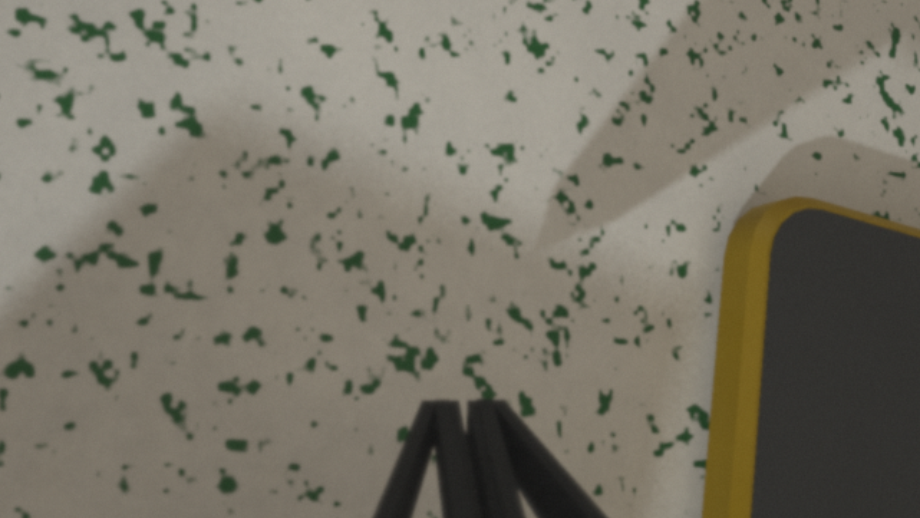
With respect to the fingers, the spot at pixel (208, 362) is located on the left.
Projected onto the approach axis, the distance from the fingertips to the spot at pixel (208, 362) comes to 1.1 centimeters.
